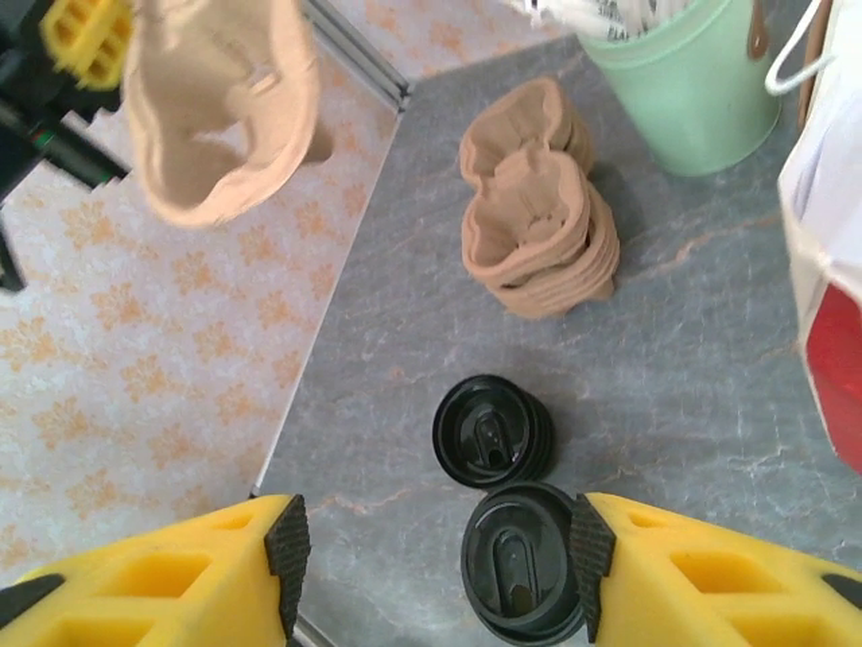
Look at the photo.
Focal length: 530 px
With 20 inches more along my pointing direction, would I still be short of the black lid located at (492, 427)? Write 1 for yes and 0 for no. Answer: 0
In this wrist-cam shot, is the black lid located at (492, 427) on the left or the right side of the fingers? Answer: right
